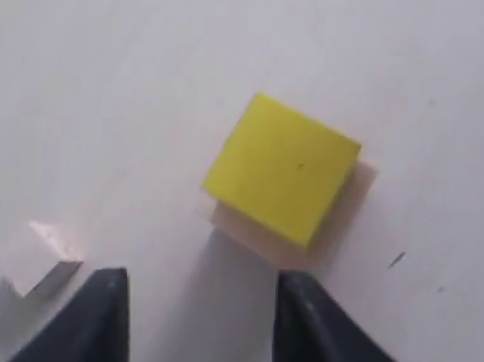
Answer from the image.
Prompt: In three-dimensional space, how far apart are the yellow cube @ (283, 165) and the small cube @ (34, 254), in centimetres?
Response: 21

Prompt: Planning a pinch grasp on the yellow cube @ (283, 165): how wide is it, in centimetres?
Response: 6

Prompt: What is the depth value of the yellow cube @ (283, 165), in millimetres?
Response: 312

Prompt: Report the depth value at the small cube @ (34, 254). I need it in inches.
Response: 17

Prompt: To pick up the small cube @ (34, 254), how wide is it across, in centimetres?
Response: 5

